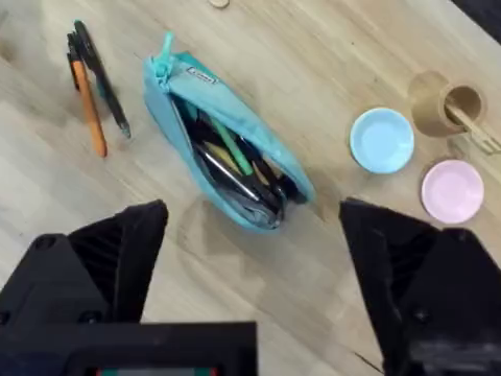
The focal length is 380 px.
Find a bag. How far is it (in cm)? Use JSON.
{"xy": [189, 97], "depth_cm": 36.5}
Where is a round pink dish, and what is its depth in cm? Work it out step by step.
Location: (453, 189)
Endpoints: (422, 192), (483, 192)
Size in pixels = 483 - 422 = 61 px
Physical size ≈ 7.7 cm
Depth = focal length × physical size / size in pixels = 380 × 7.7 / 61 = 48.0 cm
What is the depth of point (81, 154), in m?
0.456
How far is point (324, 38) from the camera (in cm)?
46.8
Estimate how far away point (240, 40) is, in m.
0.462
